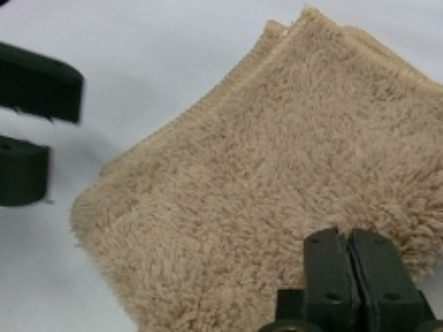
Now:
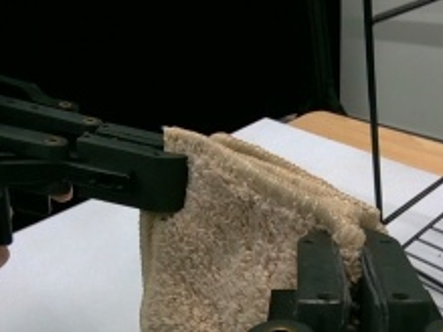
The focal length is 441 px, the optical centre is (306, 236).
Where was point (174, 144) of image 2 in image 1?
moved
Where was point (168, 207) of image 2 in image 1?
moved
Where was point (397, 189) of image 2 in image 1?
out of view
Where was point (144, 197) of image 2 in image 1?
moved
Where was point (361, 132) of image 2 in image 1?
out of view
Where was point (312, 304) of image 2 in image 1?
on the gripper
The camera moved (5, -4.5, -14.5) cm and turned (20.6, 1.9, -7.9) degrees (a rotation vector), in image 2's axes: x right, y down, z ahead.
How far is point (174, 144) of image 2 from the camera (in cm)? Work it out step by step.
Match in image 1: it moved, so can't triangulate
Estimated depth ~ 16.9 cm
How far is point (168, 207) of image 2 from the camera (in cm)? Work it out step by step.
Match in image 1: it moved, so can't triangulate
Estimated depth ~ 16.9 cm
